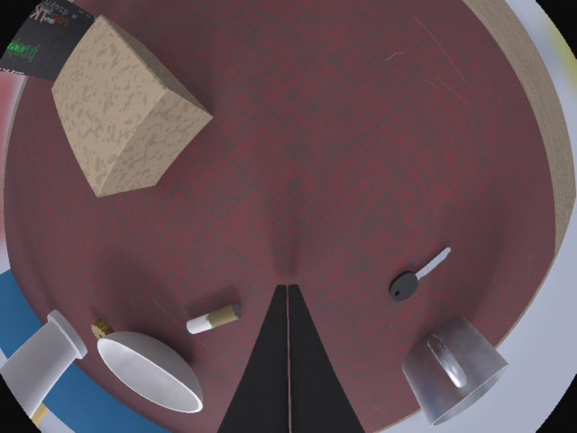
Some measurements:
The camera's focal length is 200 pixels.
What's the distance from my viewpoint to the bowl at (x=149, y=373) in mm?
about 135 millimeters
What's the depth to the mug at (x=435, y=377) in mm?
about 95 millimeters
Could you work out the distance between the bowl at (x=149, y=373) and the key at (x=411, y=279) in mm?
about 264 millimeters
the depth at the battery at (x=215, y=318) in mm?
about 114 millimeters
